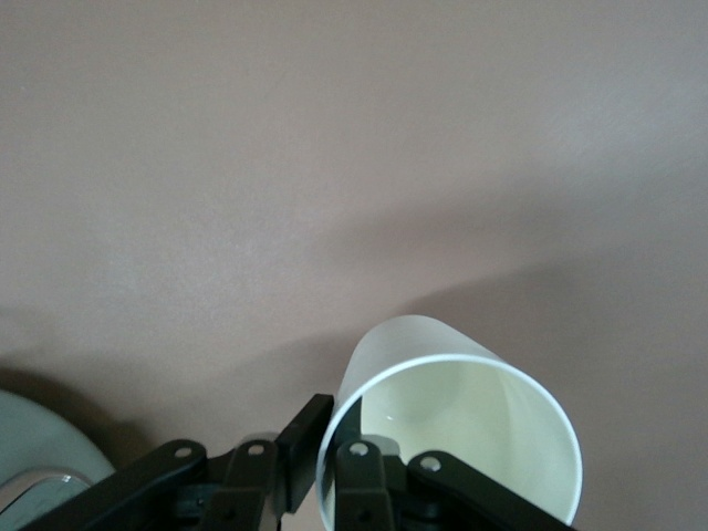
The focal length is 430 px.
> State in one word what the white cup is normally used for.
drinking
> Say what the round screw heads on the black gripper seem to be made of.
shiny metal
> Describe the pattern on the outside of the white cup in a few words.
plain, no pattern
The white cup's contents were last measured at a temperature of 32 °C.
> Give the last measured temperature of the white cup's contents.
32 °C
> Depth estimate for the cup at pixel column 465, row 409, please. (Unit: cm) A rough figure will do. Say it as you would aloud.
twenty-one centimetres
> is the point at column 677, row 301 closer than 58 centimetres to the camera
yes
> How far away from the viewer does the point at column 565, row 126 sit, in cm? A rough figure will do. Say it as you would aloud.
twenty-seven centimetres
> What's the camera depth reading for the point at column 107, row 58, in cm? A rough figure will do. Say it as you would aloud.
twenty-seven centimetres
